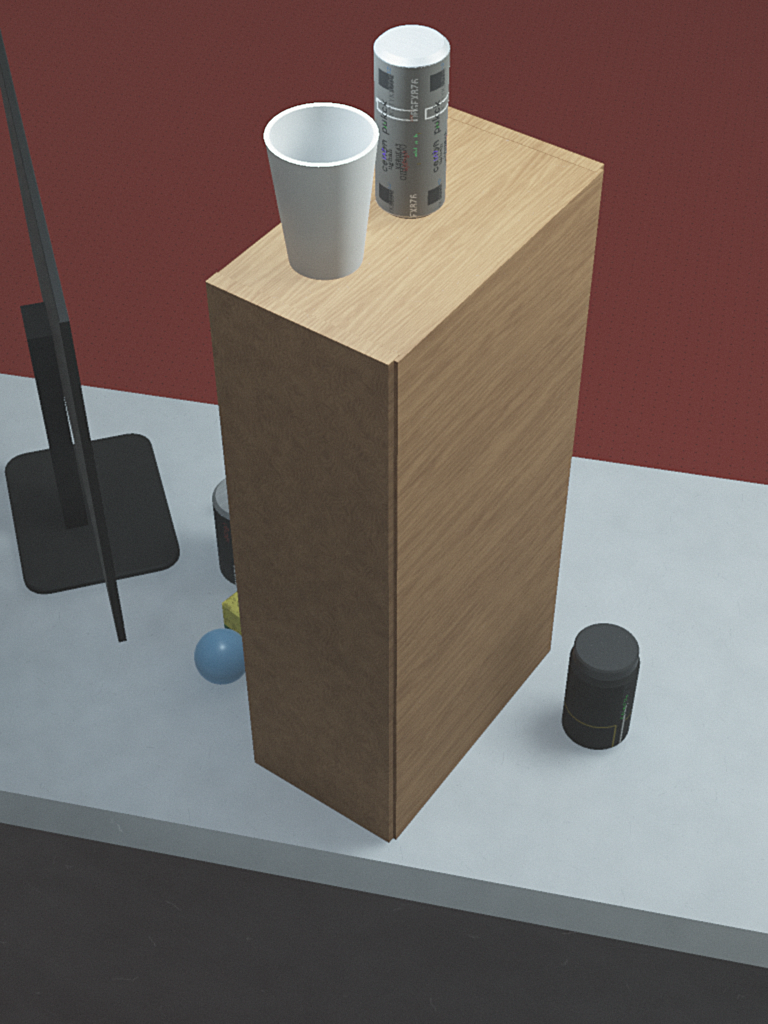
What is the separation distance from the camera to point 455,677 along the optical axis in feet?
4.818

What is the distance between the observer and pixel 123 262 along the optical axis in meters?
3.578

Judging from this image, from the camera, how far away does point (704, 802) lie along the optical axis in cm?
154.9

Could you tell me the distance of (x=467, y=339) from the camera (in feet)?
3.876

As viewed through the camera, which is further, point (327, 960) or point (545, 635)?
point (545, 635)

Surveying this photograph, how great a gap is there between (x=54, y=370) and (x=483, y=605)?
0.510m

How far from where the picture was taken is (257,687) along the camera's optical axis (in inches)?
58.53

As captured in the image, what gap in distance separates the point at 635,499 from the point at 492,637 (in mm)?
395

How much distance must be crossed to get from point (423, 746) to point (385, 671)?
162 millimetres

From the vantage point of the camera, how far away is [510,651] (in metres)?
1.570

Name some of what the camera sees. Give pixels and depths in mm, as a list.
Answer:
- monitor (119, 458): 1868 mm
- jar (600, 686): 1515 mm

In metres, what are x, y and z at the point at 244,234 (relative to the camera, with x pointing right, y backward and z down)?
(-0.313, -3.649, -0.623)

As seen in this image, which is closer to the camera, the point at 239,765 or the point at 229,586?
the point at 239,765

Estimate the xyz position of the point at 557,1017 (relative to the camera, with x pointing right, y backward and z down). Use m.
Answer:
(0.098, -0.916, 0.285)

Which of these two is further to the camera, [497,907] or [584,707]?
[584,707]

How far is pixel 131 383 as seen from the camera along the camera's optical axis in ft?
10.811

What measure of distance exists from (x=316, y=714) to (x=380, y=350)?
452 mm

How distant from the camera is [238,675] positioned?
1626 mm
